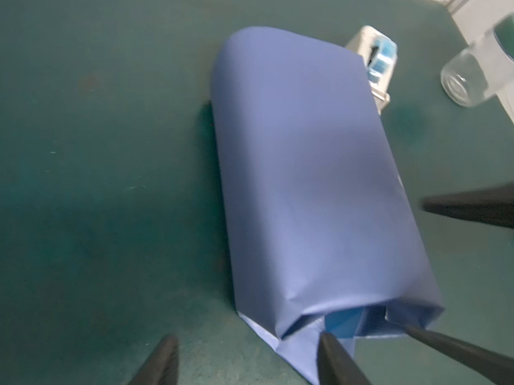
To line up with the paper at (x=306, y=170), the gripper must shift right.
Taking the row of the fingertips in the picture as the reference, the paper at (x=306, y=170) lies above it.
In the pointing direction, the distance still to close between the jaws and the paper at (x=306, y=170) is 12.5 cm.
